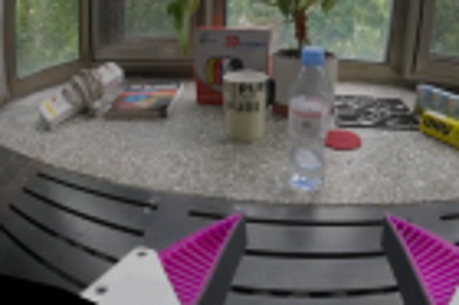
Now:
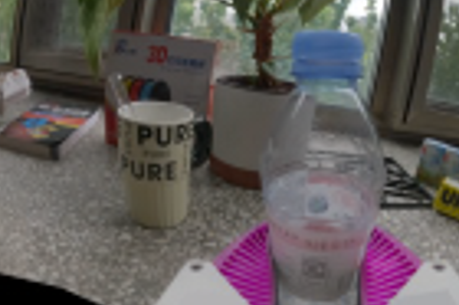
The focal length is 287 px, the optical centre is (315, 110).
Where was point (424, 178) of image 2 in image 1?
[418, 112]
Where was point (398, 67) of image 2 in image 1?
[407, 29]
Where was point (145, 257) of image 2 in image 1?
[244, 154]
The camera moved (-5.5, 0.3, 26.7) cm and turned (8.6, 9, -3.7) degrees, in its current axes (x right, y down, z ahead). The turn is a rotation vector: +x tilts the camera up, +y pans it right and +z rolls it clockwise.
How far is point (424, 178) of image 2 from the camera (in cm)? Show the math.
Match in image 1: (418, 112)
Lens distortion: too large to triangulate
Estimated depth ≈ 55.6 cm
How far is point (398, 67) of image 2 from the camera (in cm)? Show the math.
Match in image 1: (407, 29)
Lens distortion: too large to triangulate
Estimated depth ≈ 84.0 cm
